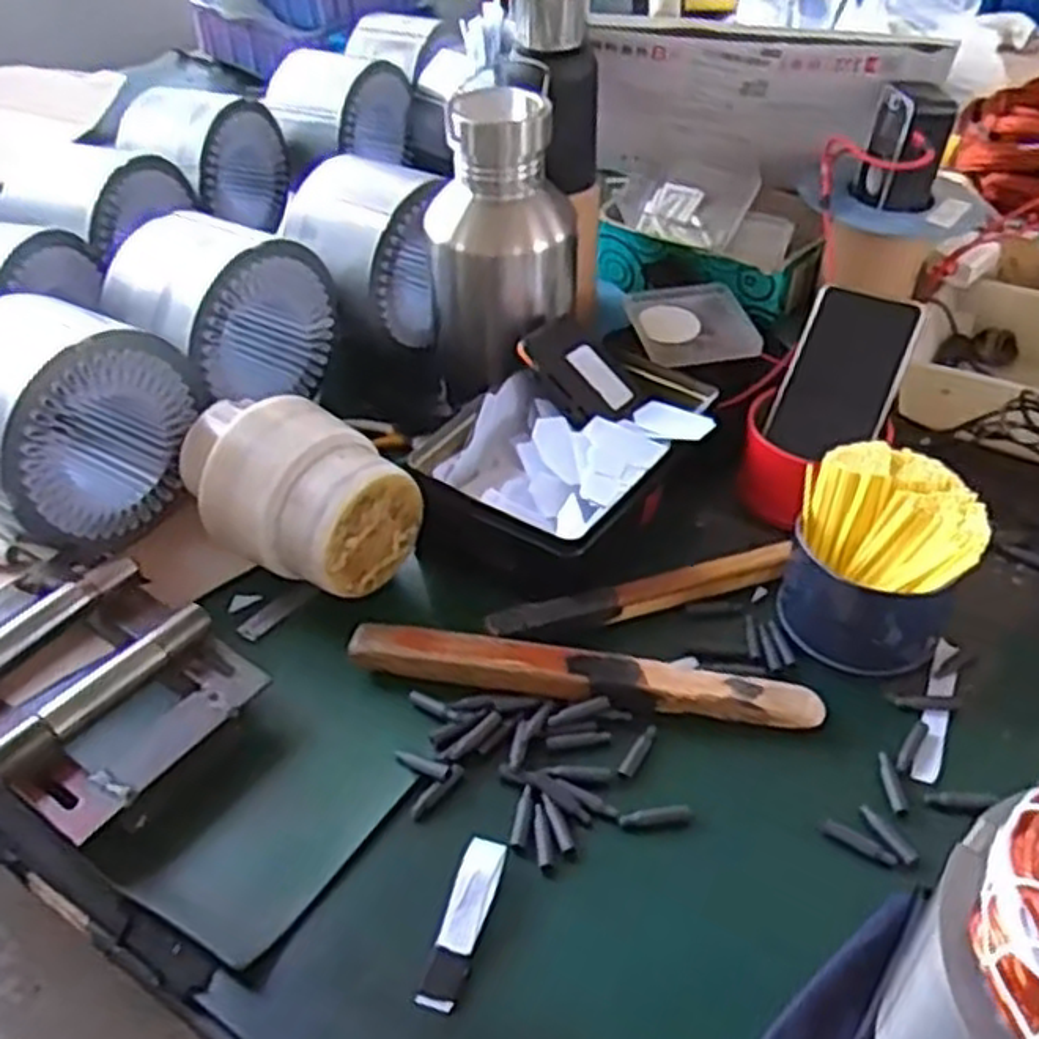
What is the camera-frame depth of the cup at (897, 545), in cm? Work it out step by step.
Opposite edges: (917, 452), (842, 672)
True span across the view ≈ 14.2 cm
Span in pixels = √((917 − 842)² + (672 − 452)²) = 232 px
Focal length ≈ 970 px
Distance from the camera = focal length × true span / span in pixels = 970 × 14.2 / 232 = 59.4 cm
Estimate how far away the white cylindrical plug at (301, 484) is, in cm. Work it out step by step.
Opposite edges: (193, 424), (406, 561)
True span across the view ≈ 16.6 cm
Span in pixels = √((406 − 193)² + (561 − 424)²) = 253 px
Distance from the camera = focal length × true span / span in pixels = 970 × 16.6 / 253 = 63.6 cm
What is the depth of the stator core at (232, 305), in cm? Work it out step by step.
Opposite edges: (100, 305), (336, 305)
True span across the view ≈ 18.9 cm
Span in pixels = 336 − 100 = 236 px
Distance from the camera = focal length × true span / span in pixels = 970 × 18.9 / 236 = 77.7 cm
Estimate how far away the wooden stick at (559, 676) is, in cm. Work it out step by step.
Opposite edges: (348, 644), (826, 711)
True span across the view ≈ 28.6 cm
Span in pixels = √((826 − 348)² + (711 − 644)²) = 483 px
Distance from the camera = focal length × true span / span in pixels = 970 × 28.6 / 483 = 57.4 cm
